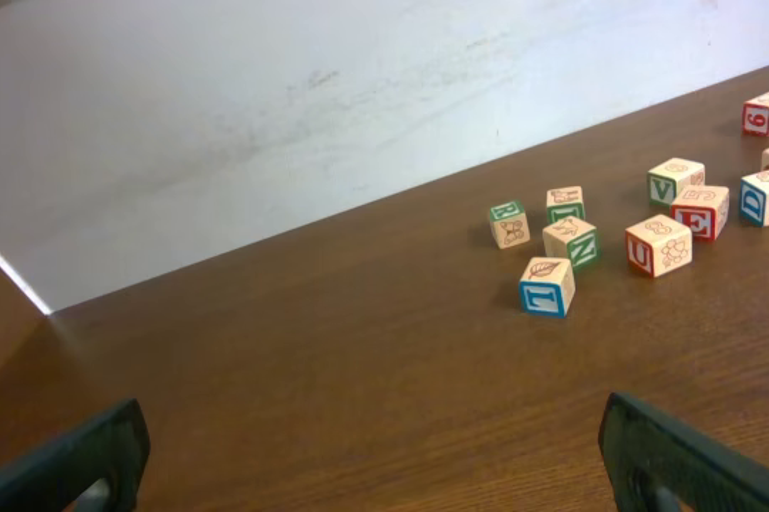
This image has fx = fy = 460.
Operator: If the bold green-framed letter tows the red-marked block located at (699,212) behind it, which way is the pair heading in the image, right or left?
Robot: Left.
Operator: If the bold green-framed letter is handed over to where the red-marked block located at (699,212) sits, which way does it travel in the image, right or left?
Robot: Right.
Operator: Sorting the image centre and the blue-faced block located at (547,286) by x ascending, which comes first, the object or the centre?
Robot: The centre.
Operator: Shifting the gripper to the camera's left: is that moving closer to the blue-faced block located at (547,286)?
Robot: No.
